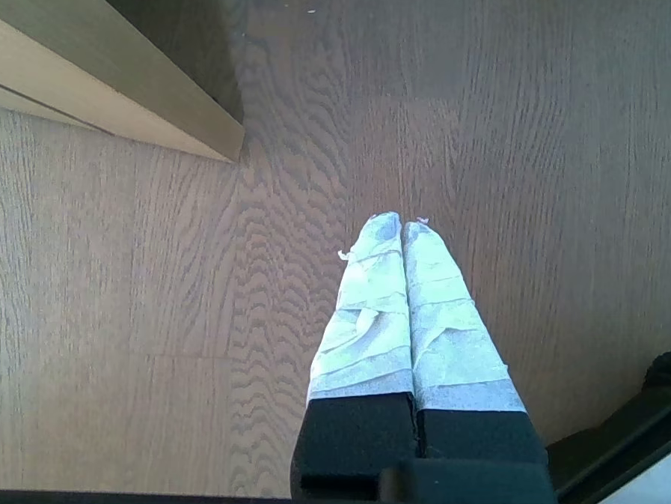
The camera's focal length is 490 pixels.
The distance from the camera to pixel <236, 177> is 598 millimetres.
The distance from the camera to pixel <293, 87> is 598 millimetres.
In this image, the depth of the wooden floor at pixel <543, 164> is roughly 581 millimetres.
